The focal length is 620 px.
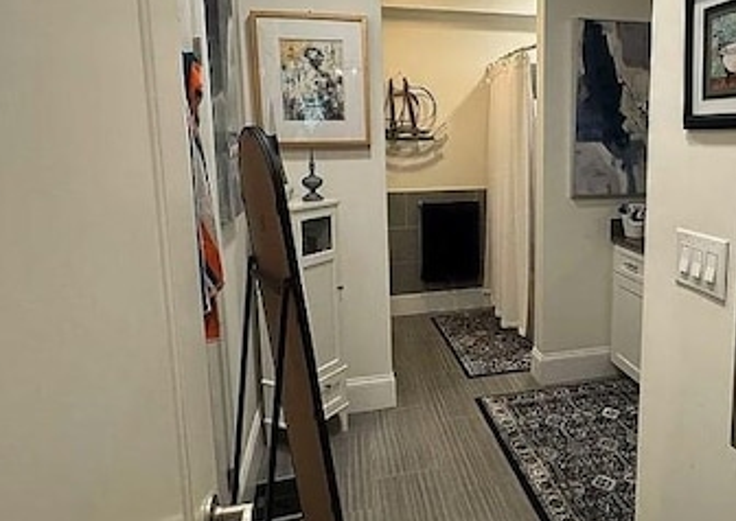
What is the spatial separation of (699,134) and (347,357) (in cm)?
243

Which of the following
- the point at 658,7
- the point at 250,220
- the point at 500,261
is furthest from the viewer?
the point at 500,261

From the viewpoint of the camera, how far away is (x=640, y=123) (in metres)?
3.28

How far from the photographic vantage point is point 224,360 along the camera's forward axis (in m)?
2.40

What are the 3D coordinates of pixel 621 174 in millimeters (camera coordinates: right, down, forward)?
(1445, -494, 3297)

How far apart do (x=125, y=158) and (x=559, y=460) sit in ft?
8.03

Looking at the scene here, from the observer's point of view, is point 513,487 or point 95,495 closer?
point 95,495

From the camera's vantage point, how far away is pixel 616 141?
3.27 m

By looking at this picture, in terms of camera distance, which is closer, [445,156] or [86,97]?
[86,97]

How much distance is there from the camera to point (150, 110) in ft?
2.67

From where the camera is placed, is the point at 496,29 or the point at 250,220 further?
the point at 496,29

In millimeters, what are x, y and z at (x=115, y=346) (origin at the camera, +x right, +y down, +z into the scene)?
(-239, 83, 674)

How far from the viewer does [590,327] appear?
3.48m

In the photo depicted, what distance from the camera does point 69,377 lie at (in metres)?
0.57

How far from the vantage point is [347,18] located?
9.83 feet

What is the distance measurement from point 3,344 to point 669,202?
1259 millimetres

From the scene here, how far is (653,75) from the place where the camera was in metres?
1.34

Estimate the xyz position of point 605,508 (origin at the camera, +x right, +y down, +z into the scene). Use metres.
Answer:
(0.92, 0.96, 2.29)

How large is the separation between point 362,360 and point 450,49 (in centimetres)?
285

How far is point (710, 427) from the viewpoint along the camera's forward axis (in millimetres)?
1204

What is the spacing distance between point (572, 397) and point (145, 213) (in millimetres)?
2960

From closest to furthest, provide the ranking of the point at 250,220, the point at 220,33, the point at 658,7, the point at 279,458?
the point at 658,7 < the point at 250,220 < the point at 220,33 < the point at 279,458

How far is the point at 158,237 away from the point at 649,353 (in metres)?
1.16
